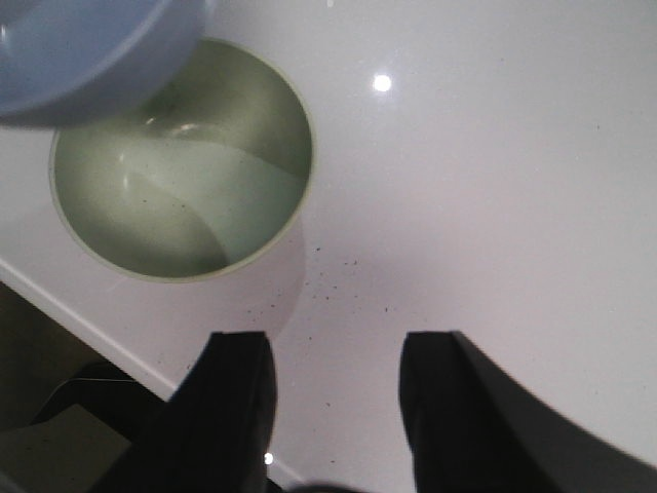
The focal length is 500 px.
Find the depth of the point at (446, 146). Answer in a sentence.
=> The point at (446, 146) lies at roughly 32.4 cm from the camera.
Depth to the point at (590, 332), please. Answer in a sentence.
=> From the viewpoint of this photo, the point at (590, 332) is 29.4 cm away.
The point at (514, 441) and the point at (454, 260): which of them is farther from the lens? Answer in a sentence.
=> Between the point at (454, 260) and the point at (514, 441), the one that lies farther from the camera is the point at (454, 260).
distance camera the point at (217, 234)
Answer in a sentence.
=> The camera sees the point at (217, 234) at a depth of 29.6 cm.
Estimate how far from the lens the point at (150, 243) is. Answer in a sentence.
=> The camera's distance to the point at (150, 243) comes out to 28.3 cm.
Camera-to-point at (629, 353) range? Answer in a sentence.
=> The point at (629, 353) has a depth from the camera of 29.1 cm.
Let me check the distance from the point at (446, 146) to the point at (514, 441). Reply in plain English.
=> Straight-line distance, the point at (446, 146) to the point at (514, 441): 27.0 cm.
